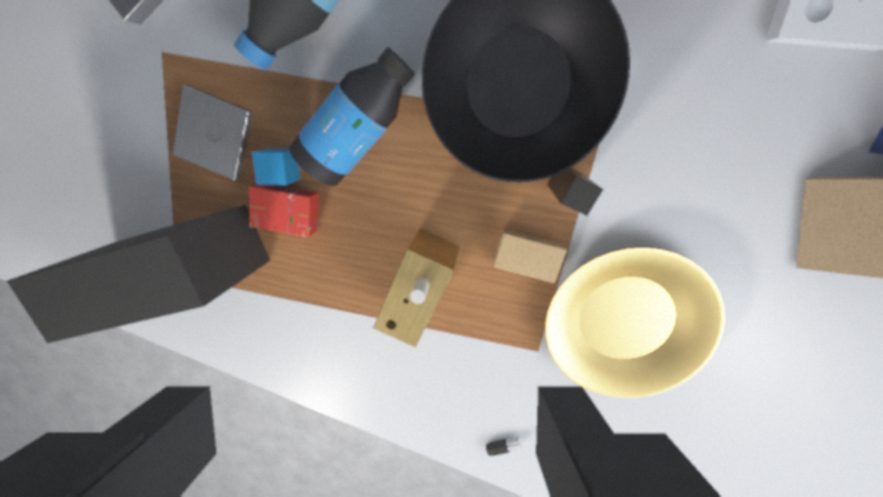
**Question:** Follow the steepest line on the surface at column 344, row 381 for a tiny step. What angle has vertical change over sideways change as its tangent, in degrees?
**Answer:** 0

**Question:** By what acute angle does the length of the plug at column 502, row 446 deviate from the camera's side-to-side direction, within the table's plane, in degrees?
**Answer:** 22

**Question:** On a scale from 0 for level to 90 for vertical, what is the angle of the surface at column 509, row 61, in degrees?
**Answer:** 0

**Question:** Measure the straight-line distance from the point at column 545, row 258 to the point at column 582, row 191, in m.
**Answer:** 0.10

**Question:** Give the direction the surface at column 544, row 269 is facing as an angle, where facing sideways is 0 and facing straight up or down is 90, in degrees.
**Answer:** 90

